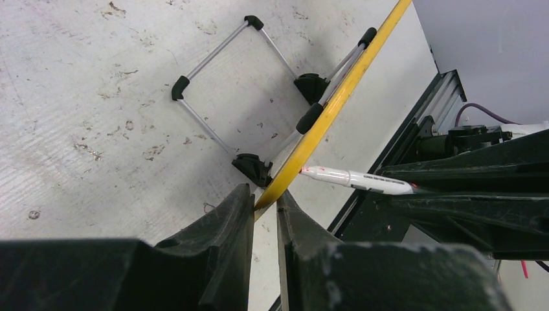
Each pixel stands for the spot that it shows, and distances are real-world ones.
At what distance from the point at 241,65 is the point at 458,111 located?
653 mm

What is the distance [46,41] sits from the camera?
0.224m

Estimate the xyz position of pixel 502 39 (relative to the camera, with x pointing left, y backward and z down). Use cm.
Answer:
(-51.1, -61.8, -26.7)

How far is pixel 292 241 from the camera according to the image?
0.075 meters

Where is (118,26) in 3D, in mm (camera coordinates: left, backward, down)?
(142, -256, -122)

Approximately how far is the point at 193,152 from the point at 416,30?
585 mm

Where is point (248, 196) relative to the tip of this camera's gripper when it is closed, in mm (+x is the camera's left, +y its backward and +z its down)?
(6, 24, 0)

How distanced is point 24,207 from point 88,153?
5.8 centimetres

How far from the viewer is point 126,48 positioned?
0.259 meters

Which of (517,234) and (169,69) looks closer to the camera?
(517,234)

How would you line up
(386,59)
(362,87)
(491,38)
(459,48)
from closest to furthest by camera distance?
(362,87) → (386,59) → (491,38) → (459,48)

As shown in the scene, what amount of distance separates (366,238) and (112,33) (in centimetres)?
43.1

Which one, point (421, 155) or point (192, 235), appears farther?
point (421, 155)

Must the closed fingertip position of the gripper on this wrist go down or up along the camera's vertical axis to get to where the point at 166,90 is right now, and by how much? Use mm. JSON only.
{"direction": "up", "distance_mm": 85}

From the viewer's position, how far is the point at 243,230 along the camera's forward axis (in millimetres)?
101

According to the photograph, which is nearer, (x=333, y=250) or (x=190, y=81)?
(x=333, y=250)

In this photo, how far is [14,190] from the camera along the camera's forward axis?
0.206 meters

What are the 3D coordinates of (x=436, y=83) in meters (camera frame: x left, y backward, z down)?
(-0.393, -0.666, -0.182)

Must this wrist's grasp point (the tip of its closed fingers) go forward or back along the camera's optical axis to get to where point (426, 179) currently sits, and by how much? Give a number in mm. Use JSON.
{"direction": "forward", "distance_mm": 22}

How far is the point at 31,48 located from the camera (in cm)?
21.7

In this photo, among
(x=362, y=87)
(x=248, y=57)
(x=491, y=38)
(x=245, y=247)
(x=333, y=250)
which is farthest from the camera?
(x=491, y=38)

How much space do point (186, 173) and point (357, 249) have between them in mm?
268

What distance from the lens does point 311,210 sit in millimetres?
385

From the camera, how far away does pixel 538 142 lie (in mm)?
155

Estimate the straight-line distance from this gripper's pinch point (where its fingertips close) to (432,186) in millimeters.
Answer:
111

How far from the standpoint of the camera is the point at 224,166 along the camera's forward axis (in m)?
0.311

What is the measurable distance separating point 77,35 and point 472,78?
82.8cm
